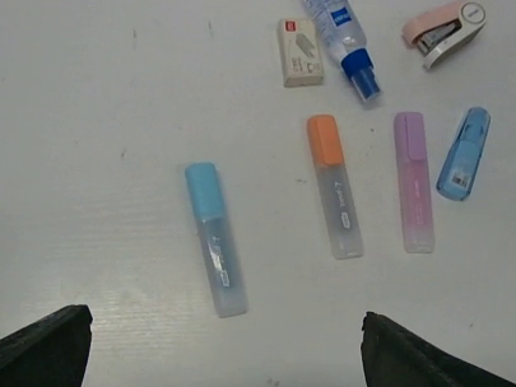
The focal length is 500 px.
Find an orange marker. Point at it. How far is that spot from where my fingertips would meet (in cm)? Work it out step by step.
Where the fingertips would meet: at (223, 321), depth ~ 14.9 cm
Orange marker: at (324, 136), depth ~ 39.4 cm
Forward = object depth - fingertip depth = 39.4 - 14.9 = 24.5 cm
Right of the fingertips ~ 7.0 cm
Down from the fingertips ~ -11.8 cm
Distance = sqrt(forward**2 + right**2 + down**2) = sqrt(24.5**2 + 7.0**2 + (-11.8)**2) = 28.1 cm
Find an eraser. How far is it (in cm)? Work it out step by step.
Location: (301, 60)
Edge pixels: (296, 19), (304, 86)
Size in the image = sqrt((304 - 296)**2 + (86 - 19)**2) = 67 px
Physical size ~ 5.6 cm
Depth = focal length * physical size / size in the image = 500 * 5.6 / 67 = 41.8 cm
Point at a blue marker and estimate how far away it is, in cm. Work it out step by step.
Location: (201, 175)
Edge pixels: (199, 164), (233, 315)
Size in the image = sqrt((233 - 199)**2 + (315 - 164)**2) = 155 px
Physical size ~ 11.7 cm
Depth = focal length * physical size / size in the image = 500 * 11.7 / 155 = 37.7 cm
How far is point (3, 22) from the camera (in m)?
0.405
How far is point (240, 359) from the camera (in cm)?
37.3
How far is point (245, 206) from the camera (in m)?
0.395
